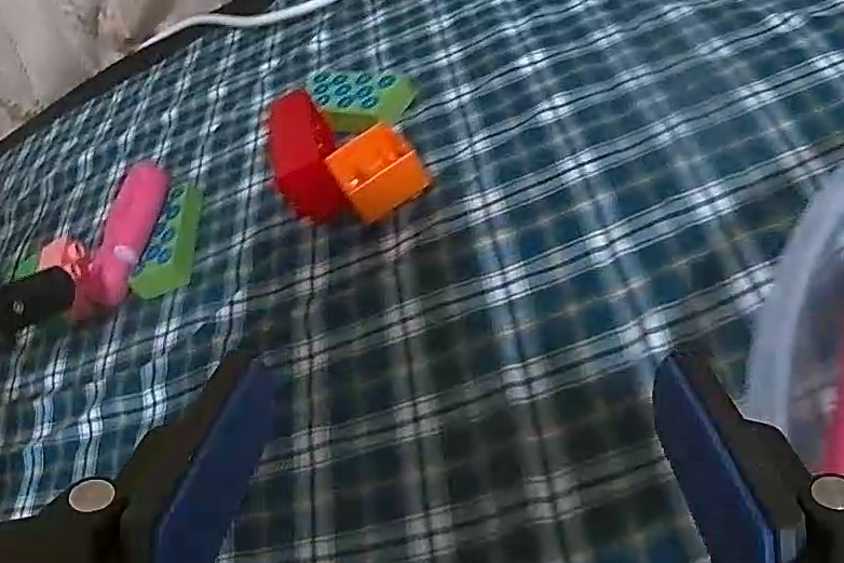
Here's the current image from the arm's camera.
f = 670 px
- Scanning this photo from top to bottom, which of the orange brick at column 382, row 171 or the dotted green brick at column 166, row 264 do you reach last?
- The dotted green brick.
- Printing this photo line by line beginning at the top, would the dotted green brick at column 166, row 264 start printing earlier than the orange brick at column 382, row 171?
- No.
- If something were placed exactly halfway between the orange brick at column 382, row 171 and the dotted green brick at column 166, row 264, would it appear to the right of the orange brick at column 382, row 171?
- No.
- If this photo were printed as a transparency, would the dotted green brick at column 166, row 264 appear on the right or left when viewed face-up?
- Left.
